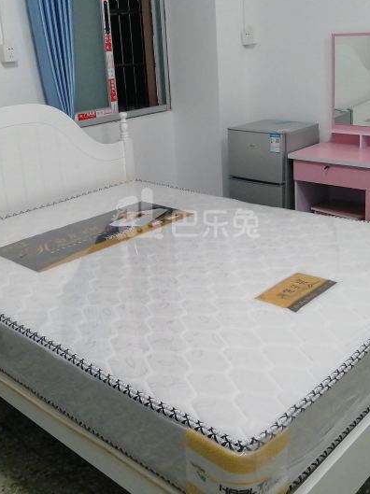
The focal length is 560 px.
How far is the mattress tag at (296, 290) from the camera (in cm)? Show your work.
Edge pixels: (256, 298), (336, 282)
Physical size ≈ 27.0 cm
Apparent size = √((336 − 256)² + (298 − 282)²) = 82 px
Distance = focal length × physical size ÷ apparent size = 560 × 27.0 ÷ 82 = 184.4 cm
